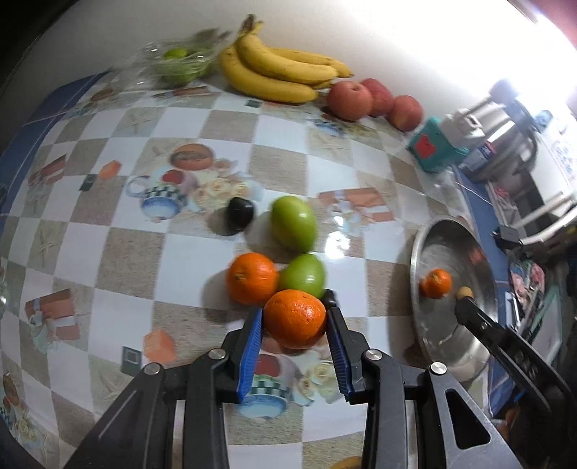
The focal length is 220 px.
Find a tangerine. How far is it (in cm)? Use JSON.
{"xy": [293, 316], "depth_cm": 10.9}
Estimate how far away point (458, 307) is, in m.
0.149
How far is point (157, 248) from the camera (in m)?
0.174
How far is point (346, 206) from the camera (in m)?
0.246
